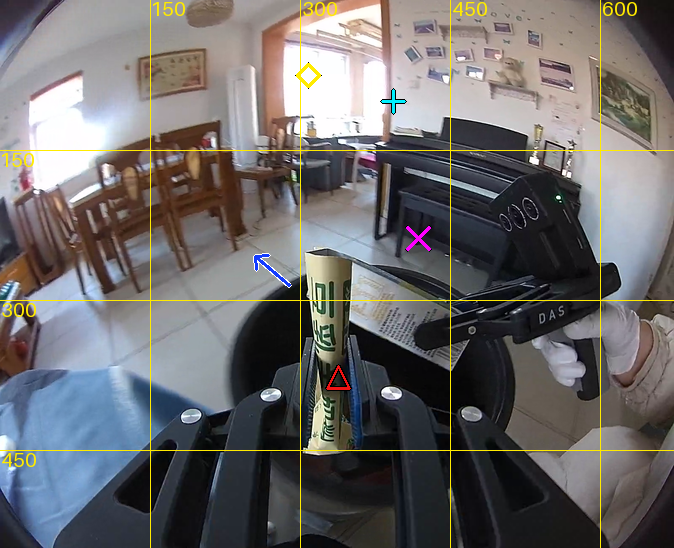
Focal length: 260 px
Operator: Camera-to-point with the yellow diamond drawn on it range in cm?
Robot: That's 323 cm.
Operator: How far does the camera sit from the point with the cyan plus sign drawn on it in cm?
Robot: I'd estimate 178 cm.
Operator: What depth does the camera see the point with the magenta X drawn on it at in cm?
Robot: Somewhere near 194 cm.
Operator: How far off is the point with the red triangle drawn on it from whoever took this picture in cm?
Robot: Maybe 11 cm.
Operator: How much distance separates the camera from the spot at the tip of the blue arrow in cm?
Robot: Estimated at 187 cm.
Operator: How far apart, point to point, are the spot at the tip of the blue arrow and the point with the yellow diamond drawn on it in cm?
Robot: I'd say 344 cm.
